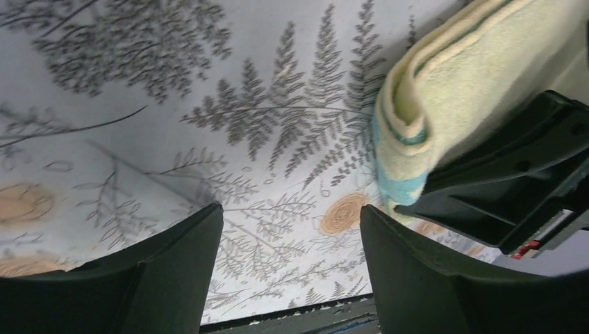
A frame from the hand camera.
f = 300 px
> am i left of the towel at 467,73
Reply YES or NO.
YES
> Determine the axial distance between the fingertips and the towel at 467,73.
2.4 in
